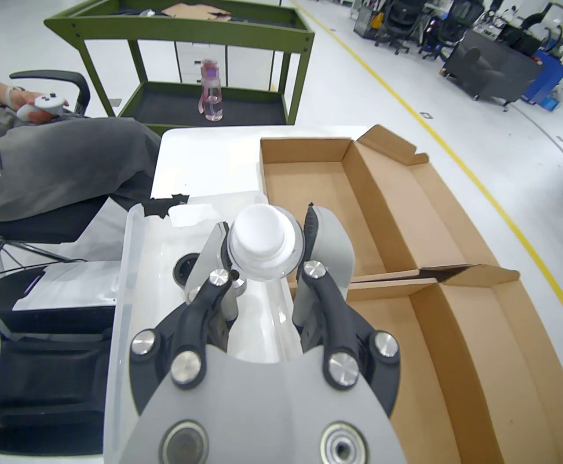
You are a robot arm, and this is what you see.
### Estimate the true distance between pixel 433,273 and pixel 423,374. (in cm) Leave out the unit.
15.1

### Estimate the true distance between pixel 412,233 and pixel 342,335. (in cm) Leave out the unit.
36.7

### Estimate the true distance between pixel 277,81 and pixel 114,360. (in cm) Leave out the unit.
238.2

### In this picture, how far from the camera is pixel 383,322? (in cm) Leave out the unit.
33.0

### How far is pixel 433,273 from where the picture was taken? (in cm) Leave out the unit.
30.8

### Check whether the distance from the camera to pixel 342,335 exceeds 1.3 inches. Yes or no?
yes

